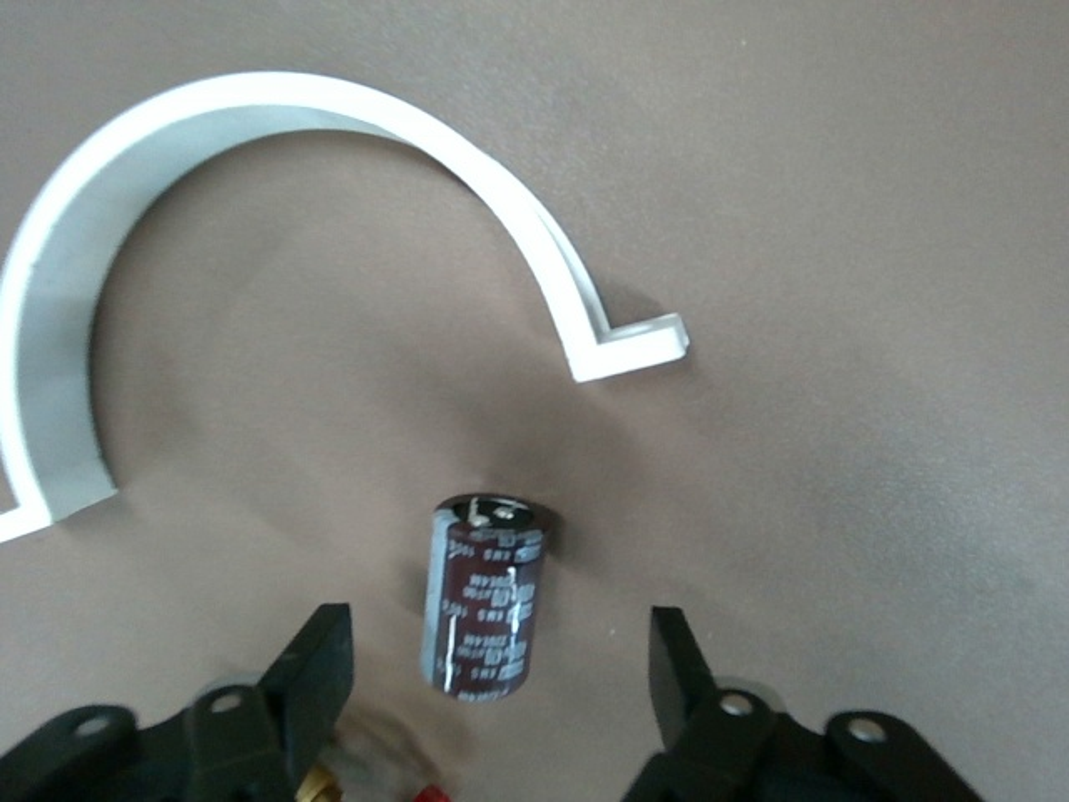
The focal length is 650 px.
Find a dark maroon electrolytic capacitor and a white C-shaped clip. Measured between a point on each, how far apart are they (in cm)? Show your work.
Dark maroon electrolytic capacitor: pixel (490, 595), depth ~ 15.9 cm
White C-shaped clip: pixel (273, 104), depth ~ 15.5 cm
Offset across the image ~ 13.0 cm
Depth offset = 15.9 - 15.5 = 0.4 cm
Straight-line distance = sqrt(offset across the image**2 + depth offset**2) = sqrt(13.0**2 + 0.4**2) = 13.0 cm
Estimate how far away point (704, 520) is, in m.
0.177
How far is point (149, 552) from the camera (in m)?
0.200
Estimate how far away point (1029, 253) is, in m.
0.155
